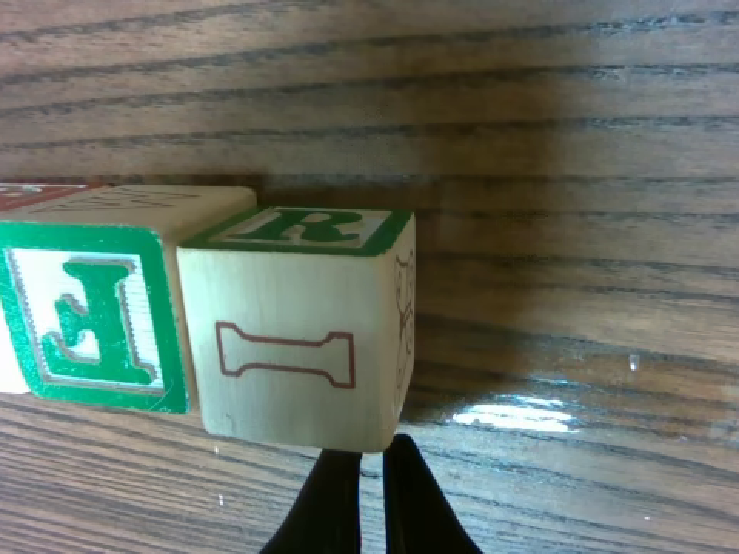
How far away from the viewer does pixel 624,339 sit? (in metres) Around 0.088 metres.
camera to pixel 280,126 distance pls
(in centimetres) Around 9.0 centimetres.
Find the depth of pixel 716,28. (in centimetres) Around 7.0 centimetres.
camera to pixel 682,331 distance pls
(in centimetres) Around 8.6 centimetres.
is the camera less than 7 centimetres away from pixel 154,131 No.
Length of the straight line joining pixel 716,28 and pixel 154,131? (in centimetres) Around 9.5 centimetres.
